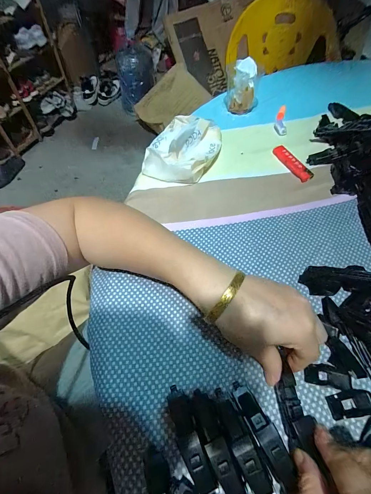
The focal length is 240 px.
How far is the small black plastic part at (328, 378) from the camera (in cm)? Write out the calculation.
Edges: (303, 371), (351, 380)
True size parallel to the image plane ≈ 4.7 cm
Size in pixels = √((351 - 303)² + (380 - 371)²) = 49 px
Distance = focal length · true size / size in pixels = 240 · 4.7 / 49 = 23.0 cm
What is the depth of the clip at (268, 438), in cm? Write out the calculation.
Edges: (238, 382), (294, 493)
True size parallel to the image plane ≈ 10.5 cm
Size in pixels = √((294 - 238)² + (493 - 382)²) = 124 px
Distance = focal length · true size / size in pixels = 240 · 10.5 / 124 = 20.3 cm
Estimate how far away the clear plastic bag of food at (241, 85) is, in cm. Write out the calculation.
Edges: (242, 59), (240, 114)
True size parallel to the image plane ≈ 10.9 cm
Size in pixels = √((242 - 240)² + (114 - 59)²) = 55 px
Distance = focal length · true size / size in pixels = 240 · 10.9 / 55 = 47.6 cm
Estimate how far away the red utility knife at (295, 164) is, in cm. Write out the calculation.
Edges: (274, 147), (309, 179)
True size parallel to the image plane ≈ 7.7 cm
Size in pixels = √((309 - 274)² + (179 - 147)²) = 47 px
Distance = focal length · true size / size in pixels = 240 · 7.7 / 47 = 39.3 cm
